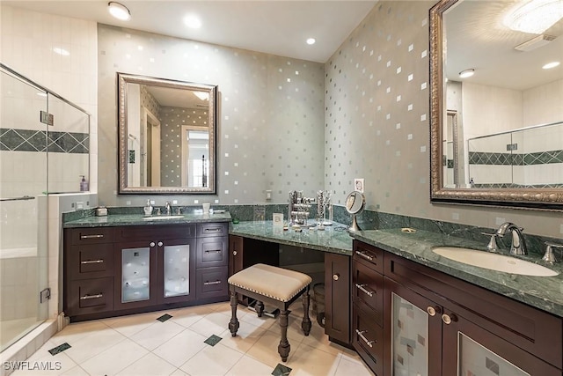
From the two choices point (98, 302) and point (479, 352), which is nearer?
point (479, 352)

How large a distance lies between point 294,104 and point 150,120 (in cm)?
180

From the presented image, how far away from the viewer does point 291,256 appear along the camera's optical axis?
122 inches

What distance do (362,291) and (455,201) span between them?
0.85 m

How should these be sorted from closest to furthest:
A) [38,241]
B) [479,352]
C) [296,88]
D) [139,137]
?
[479,352]
[38,241]
[139,137]
[296,88]

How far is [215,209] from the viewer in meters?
2.81

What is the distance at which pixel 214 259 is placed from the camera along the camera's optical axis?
7.81 feet

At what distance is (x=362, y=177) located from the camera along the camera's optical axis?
233 centimetres

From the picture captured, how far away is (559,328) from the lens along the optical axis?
0.62 m

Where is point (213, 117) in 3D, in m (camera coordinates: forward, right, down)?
(2.76, -0.84, -0.87)

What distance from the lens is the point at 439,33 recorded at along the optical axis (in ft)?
4.98

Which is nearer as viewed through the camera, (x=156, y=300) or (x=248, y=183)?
(x=156, y=300)

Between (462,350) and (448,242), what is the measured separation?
579 millimetres

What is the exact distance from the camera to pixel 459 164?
4.72ft

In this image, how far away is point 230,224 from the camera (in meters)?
2.45

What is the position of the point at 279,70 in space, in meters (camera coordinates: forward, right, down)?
(3.02, -0.03, -1.59)

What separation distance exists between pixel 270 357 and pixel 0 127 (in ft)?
9.80

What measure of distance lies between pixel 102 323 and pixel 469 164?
321cm

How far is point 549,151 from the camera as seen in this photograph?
3.50ft

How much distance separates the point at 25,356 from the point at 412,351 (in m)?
2.57

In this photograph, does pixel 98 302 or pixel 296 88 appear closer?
pixel 98 302

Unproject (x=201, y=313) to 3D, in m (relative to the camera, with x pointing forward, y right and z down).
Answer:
(2.23, -0.79, 1.25)

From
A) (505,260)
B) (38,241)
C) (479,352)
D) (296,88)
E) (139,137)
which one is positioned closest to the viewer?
(479,352)
